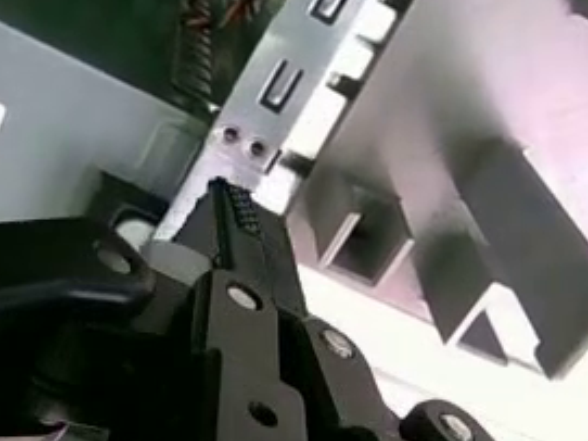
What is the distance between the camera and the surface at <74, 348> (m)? 0.108 m
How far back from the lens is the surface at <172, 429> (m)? 0.100 m
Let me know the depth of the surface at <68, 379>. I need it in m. 0.109 m
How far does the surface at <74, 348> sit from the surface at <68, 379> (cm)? 0.4 cm
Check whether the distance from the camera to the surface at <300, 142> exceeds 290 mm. Yes
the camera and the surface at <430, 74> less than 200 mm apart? No
